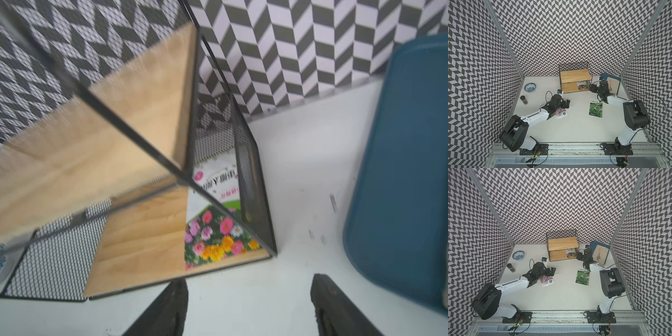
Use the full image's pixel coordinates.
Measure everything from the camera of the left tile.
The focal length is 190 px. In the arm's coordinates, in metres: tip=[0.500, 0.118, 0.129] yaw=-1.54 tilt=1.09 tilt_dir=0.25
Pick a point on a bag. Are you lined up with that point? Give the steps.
Bag: pixel (216, 232)
Spot straight below the gripper: (278, 294)
Offset right in the image ~ -0.063 m
Offset up in the image ~ 0.059 m
Image right, in the arm's axes = (cos(yaw), sin(yaw)) = (cos(-1.54), sin(-1.54)) = (0.031, -1.000)
Image up, in the arm's axes = (-sin(yaw), cos(yaw)) = (1.000, 0.031)
Move = offset right * image right + offset up * image up = -0.063 * (0.031, -1.000) + 0.059 * (1.000, 0.031) = (0.057, 0.065) m
Target = tip + move = (0.500, 0.118) + (0.057, 0.065) = (0.557, 0.183) m
Distance to move = sqrt(0.057**2 + 0.065**2) = 0.086 m
Lined up (within 0.02 m)? 0.086 >= 0.02, so no
